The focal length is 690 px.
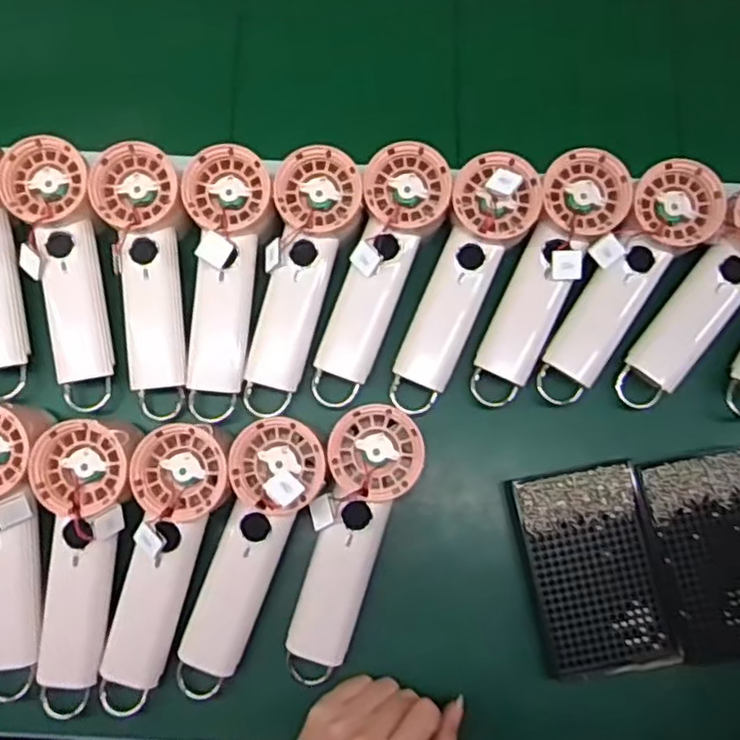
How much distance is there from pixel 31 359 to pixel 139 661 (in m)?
0.23

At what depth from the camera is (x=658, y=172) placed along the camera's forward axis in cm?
50.0

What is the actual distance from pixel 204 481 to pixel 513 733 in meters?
0.27

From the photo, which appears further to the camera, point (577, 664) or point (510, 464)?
point (510, 464)

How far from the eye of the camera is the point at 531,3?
59.2 cm

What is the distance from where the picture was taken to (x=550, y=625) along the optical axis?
1.553 ft

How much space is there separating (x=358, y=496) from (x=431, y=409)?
9.6 cm

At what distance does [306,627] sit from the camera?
46.4 centimetres

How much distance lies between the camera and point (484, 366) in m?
0.51

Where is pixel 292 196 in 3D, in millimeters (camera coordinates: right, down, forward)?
(-56, -126, 503)

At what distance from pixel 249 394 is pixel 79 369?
0.12 m

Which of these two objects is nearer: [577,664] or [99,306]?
[577,664]

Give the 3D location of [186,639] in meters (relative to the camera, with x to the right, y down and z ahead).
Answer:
(-0.123, 0.181, 0.464)

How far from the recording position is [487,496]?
0.51 metres

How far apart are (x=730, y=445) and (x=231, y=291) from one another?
15.04 inches

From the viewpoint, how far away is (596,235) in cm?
49.2

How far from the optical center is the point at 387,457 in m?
0.46

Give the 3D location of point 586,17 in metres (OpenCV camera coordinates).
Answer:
(0.181, -0.294, 0.576)

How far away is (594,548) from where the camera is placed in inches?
19.03

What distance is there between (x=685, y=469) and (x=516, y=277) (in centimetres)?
18.2
